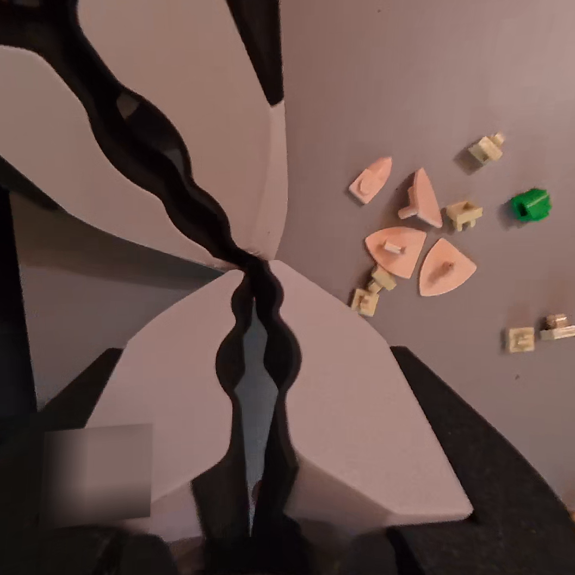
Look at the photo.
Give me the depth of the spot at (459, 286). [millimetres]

152 mm

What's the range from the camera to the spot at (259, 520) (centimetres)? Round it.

16 cm

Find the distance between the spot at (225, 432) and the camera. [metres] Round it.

0.07 m

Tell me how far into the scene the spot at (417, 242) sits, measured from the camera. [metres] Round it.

0.15 m

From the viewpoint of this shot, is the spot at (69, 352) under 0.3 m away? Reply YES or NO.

YES

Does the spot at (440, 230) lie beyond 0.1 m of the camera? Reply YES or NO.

YES

